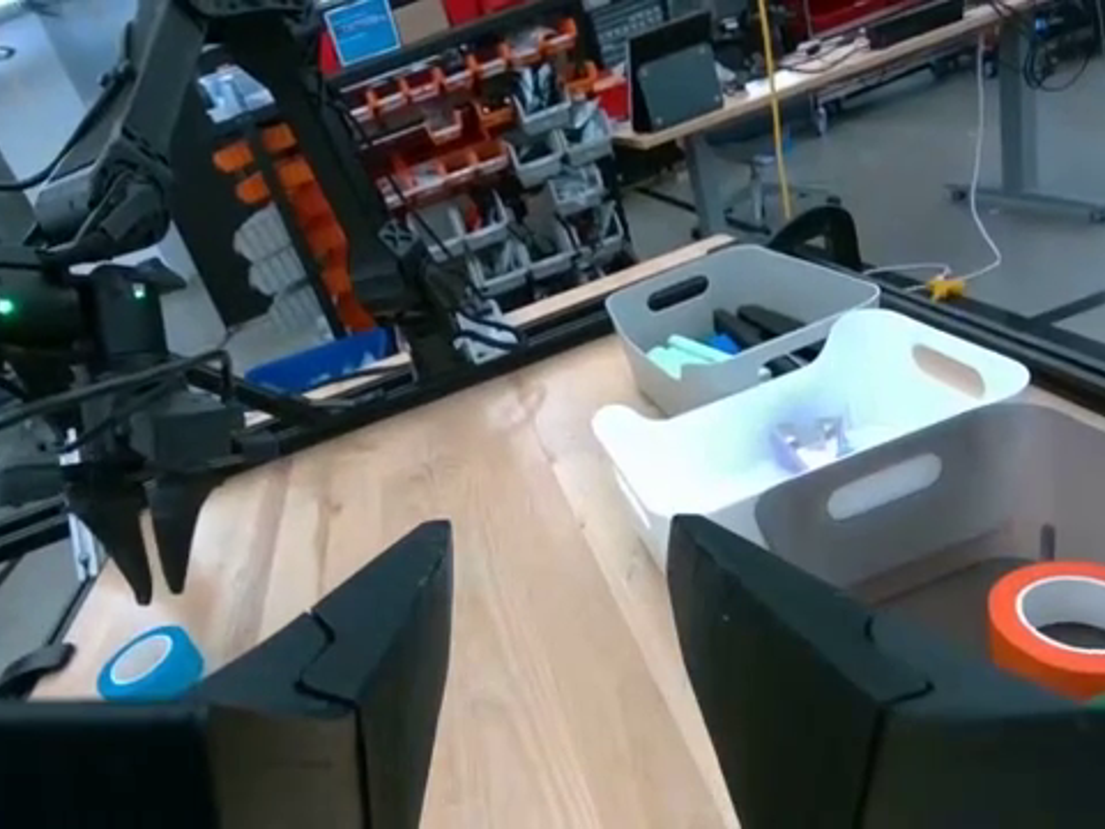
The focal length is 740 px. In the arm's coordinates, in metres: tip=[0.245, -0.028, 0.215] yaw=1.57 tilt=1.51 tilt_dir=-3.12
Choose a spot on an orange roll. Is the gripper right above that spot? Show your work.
Orange roll: pixel (1069, 622)
Going straight down, the gripper lands: below the picture
Gap right in the picture ≈ 0.171 m
Gap up in the picture ≈ 0.152 m
Picture right, in the arm's axes = (cos(yaw), sin(yaw)) = (cos(1.57), sin(1.57)) = (0.001, 1.000)
Picture up, in the arm's axes = (-sin(yaw), cos(yaw)) = (-1.000, 0.001)
Move = gap right × picture right + gap up × picture up = 0.171 × (0.001, 1.000) + 0.152 × (-1.000, 0.001) = (-0.152, 0.171) m
Goal = tip + move = (0.245, -0.028) + (-0.152, 0.171) = (0.093, 0.143) m
Length of the move = √((-0.152)² + 0.171²) = 0.229 m
Lined up (within 0.02 m)? 0.229 ≥ 0.02, so no
